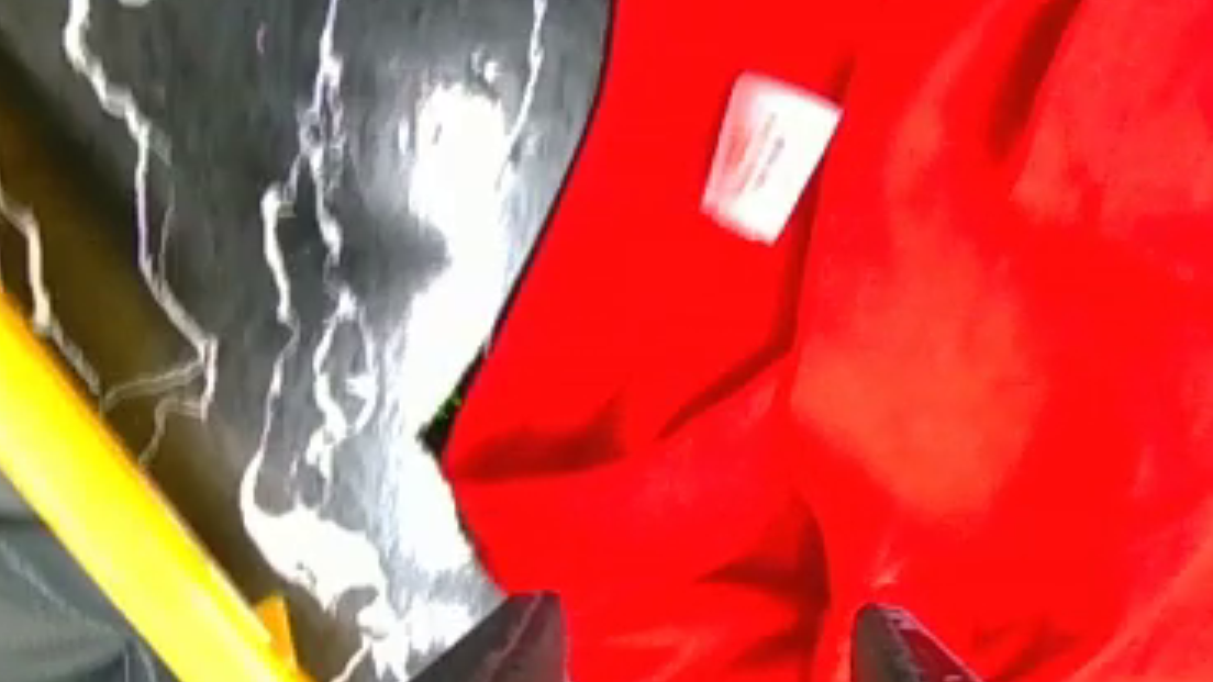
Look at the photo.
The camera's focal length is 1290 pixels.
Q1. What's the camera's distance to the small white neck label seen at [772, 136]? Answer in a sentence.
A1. Looking through the camera, the small white neck label seen at [772, 136] is about 0.238 m away.

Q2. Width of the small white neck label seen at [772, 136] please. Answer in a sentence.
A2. The breadth of the small white neck label seen at [772, 136] is about 0.018 m.

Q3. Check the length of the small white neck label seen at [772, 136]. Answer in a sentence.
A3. The real-world length of the small white neck label seen at [772, 136] comes to approximately 0.028 m.

